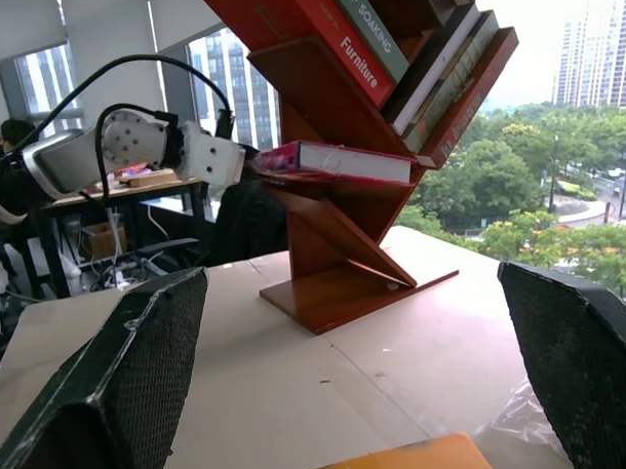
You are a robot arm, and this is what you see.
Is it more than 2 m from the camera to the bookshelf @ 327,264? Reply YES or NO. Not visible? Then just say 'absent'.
NO
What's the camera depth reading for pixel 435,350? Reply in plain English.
Pixel 435,350 appears at a camera distance of 0.441 m.
